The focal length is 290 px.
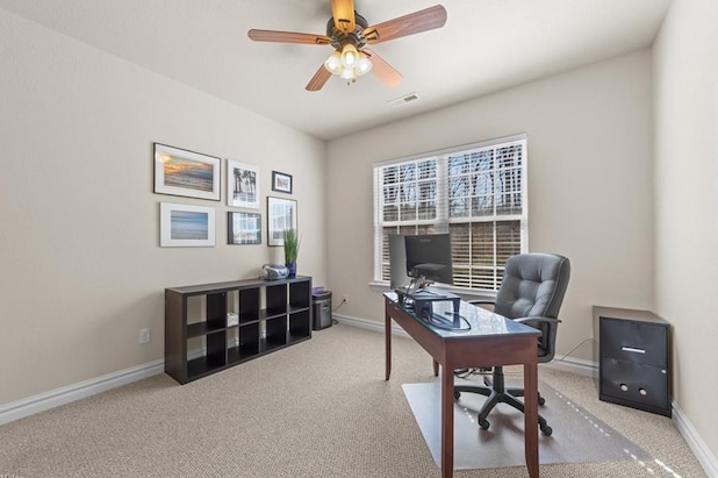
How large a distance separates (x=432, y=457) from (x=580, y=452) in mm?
832

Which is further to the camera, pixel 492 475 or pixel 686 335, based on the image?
pixel 686 335

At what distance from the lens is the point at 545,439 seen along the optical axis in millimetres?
1777

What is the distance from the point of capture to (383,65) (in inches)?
86.1

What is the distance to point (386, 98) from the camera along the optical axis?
3256 millimetres

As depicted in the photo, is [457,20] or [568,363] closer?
[457,20]

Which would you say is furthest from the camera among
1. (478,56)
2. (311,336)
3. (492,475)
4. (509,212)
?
(311,336)

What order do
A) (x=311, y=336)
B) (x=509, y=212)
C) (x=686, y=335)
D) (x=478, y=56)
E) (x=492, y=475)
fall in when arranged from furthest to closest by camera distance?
(x=311, y=336)
(x=509, y=212)
(x=478, y=56)
(x=686, y=335)
(x=492, y=475)

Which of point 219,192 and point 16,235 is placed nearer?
point 16,235

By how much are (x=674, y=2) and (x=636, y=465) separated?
2.84 m

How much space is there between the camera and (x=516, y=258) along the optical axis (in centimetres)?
231

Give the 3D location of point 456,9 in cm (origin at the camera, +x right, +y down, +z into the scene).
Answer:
(66, -157, 201)

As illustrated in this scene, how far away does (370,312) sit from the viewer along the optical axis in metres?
4.11

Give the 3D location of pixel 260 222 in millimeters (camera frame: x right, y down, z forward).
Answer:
(-1246, -208, 3701)

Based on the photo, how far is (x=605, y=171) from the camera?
8.52 ft

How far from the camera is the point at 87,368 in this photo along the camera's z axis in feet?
7.62

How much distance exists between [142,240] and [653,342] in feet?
13.5

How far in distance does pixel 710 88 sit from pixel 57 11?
13.1ft

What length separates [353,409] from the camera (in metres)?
2.10

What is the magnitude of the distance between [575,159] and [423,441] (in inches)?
107

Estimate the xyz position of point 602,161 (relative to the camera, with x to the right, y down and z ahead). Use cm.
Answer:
(215, -69, 261)

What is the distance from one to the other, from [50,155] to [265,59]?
5.89ft

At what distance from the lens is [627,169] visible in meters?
2.51
